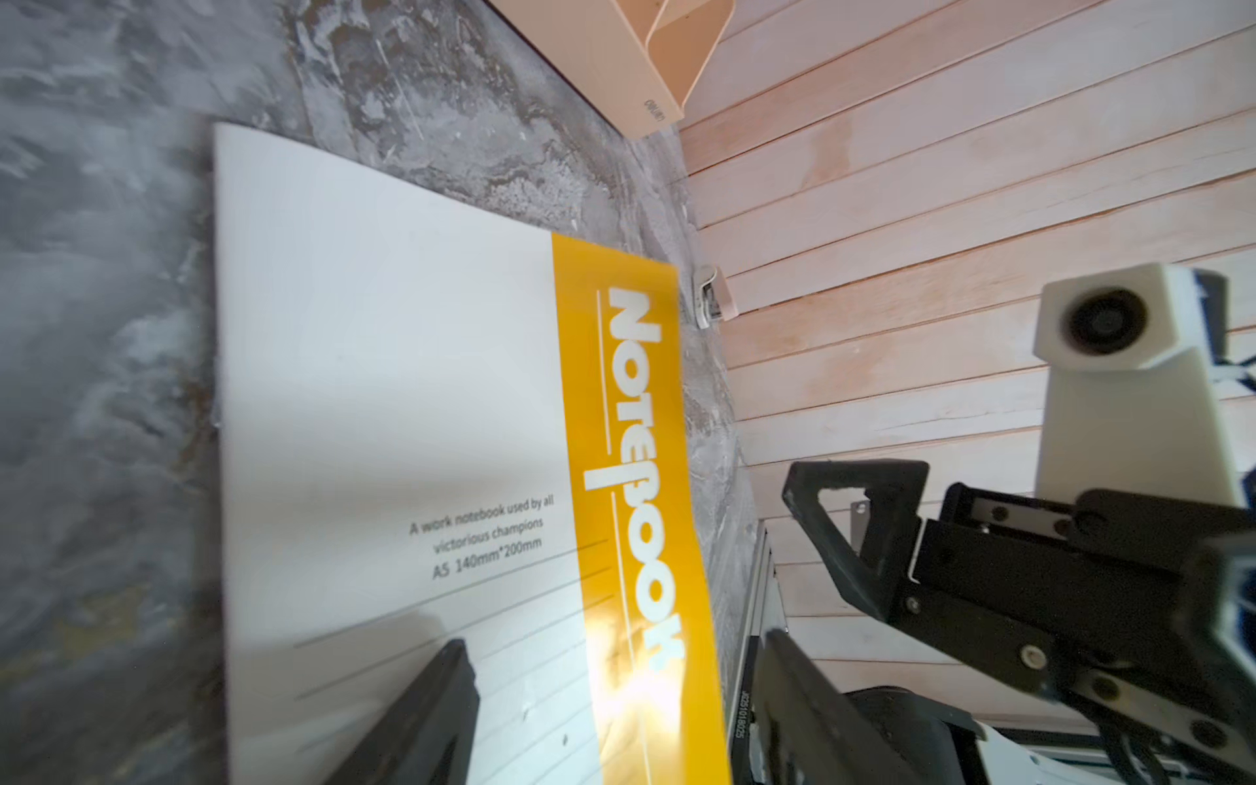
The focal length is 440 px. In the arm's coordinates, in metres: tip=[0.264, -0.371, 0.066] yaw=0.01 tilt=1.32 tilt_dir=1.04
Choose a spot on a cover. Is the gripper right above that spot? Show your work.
Cover: pixel (420, 381)
Going straight down, the gripper lands at: (442, 653)
Offset right in the picture: about -0.030 m
Offset up in the picture: about 0.059 m
Picture right, in the arm's axes = (cos(yaw), sin(yaw)) = (cos(0.01), sin(0.01)) = (1.000, 0.010)
Picture up, in the arm's axes = (-sin(yaw), cos(yaw)) = (-0.010, 1.000)
Move = offset right * picture right + offset up * picture up = -0.030 * (1.000, 0.010) + 0.059 * (-0.010, 1.000) = (-0.031, 0.059) m
New position = tip + move = (0.264, -0.371) + (-0.031, 0.059) = (0.233, -0.312) m
Distance to move = sqrt((-0.031)^2 + 0.059^2) = 0.067 m
Lined up (within 0.02 m)? 0.067 >= 0.02, so no
